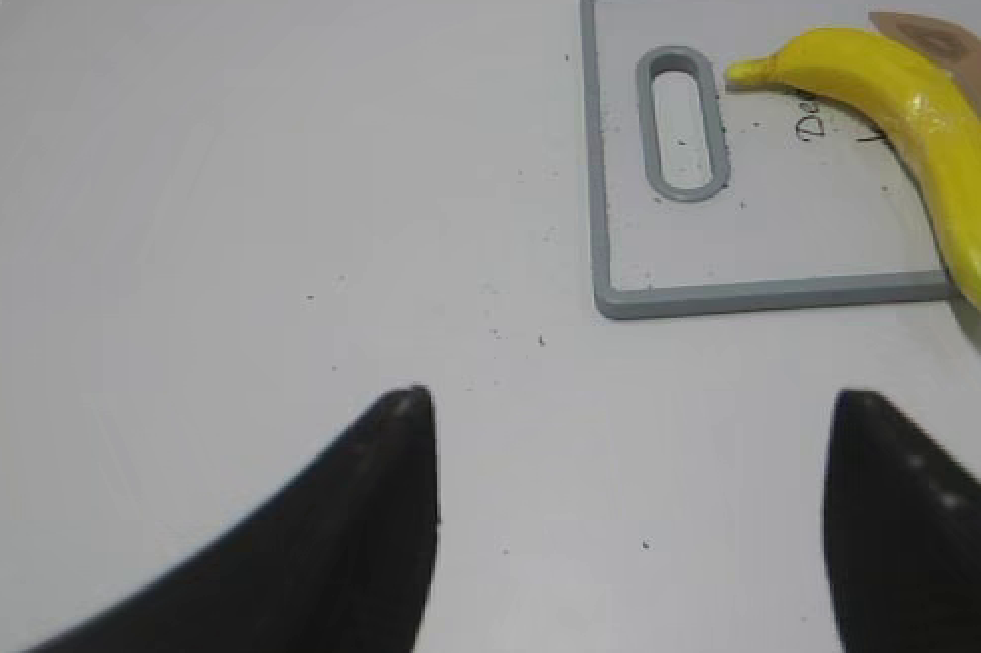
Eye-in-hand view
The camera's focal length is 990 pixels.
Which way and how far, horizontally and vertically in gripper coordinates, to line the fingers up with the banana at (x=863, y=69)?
0.116 meters to the right; 0.035 meters down
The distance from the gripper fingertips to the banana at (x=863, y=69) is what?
0.387 meters
